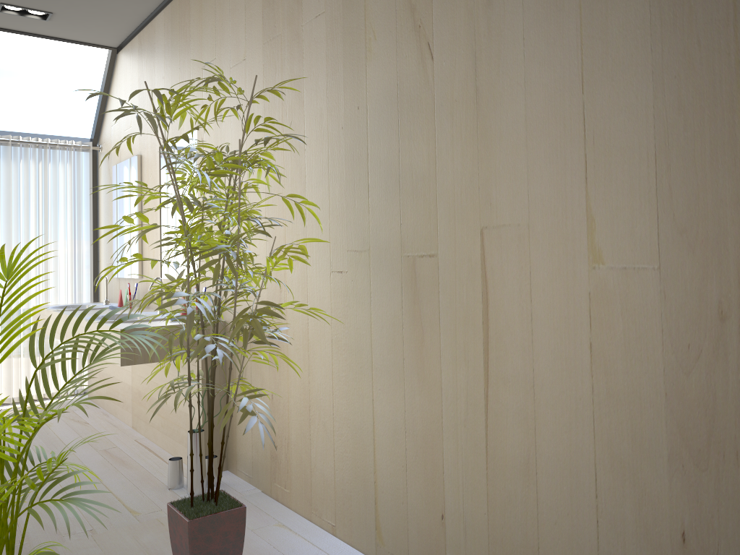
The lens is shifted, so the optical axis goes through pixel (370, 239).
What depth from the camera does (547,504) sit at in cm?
169

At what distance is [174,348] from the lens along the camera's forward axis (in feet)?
7.34

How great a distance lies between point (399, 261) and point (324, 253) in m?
0.48

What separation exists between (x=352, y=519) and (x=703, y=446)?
144cm

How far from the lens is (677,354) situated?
141 cm

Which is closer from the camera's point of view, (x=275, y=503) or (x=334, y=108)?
(x=334, y=108)

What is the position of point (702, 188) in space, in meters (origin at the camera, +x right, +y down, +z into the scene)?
(0.71, -0.11, 1.37)

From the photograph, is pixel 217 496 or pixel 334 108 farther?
pixel 334 108

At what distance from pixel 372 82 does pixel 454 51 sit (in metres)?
0.43

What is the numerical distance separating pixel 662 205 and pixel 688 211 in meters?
0.06

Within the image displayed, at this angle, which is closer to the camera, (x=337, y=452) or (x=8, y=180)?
(x=337, y=452)

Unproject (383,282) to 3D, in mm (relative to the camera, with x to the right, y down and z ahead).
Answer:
(47, 155, 2264)

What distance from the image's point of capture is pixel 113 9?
421 cm

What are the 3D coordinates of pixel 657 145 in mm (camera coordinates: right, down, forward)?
(652, -212, 1449)

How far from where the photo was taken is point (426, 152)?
6.82 ft

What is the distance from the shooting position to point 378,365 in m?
2.29

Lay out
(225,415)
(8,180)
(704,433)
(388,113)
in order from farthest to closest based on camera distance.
(8,180)
(388,113)
(225,415)
(704,433)

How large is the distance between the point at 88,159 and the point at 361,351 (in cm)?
390

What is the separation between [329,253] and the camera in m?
2.55

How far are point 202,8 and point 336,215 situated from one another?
1820mm

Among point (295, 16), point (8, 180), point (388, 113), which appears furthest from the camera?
point (8, 180)

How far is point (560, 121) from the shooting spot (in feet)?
5.45

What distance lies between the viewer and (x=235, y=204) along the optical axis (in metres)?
2.04
